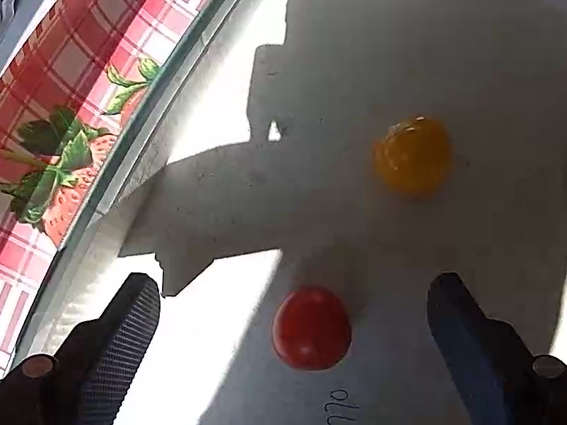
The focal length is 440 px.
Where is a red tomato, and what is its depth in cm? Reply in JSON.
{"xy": [310, 326], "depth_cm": 11.2}
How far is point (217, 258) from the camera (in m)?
0.131
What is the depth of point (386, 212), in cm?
13.7
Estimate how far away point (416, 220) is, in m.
0.136
